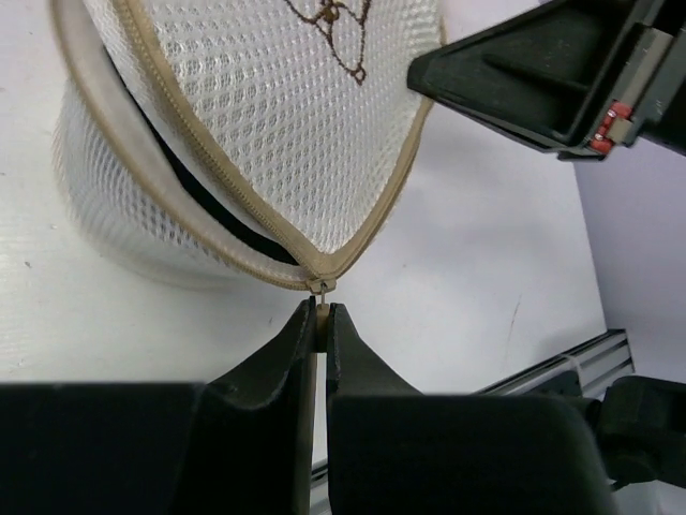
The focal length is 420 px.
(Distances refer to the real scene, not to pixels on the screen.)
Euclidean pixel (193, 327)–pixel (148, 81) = 0.193 m
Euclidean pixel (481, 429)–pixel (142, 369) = 0.262 m
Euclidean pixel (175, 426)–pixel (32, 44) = 0.304 m
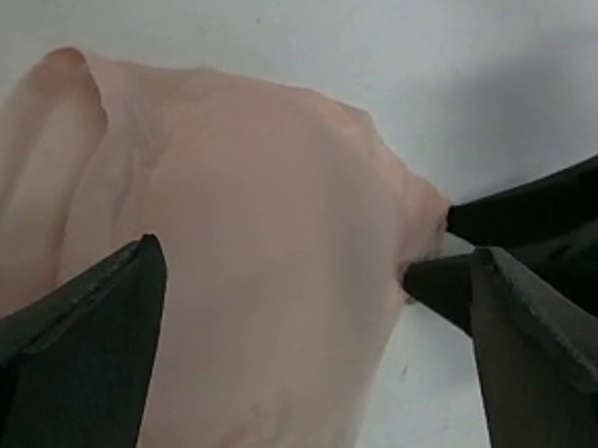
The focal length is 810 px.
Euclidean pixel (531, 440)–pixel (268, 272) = 0.205 m
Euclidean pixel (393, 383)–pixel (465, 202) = 0.089 m
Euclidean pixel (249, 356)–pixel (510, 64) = 0.194 m
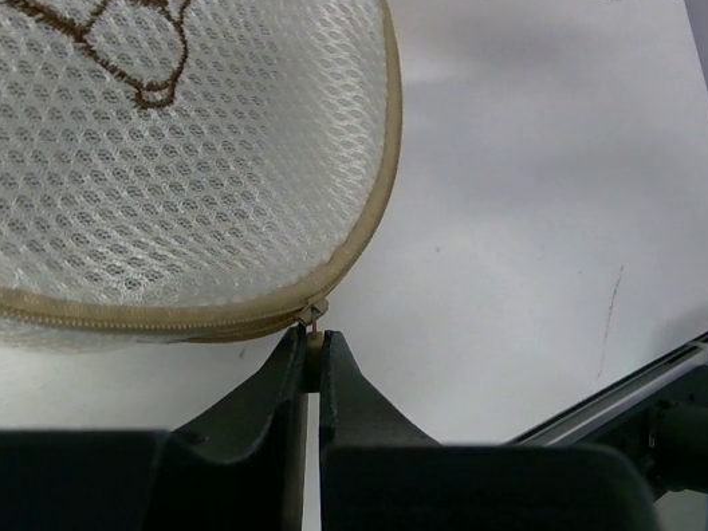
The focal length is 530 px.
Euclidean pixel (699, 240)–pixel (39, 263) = 0.566 m
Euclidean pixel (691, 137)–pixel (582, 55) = 0.165 m
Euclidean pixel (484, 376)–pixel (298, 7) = 0.273 m
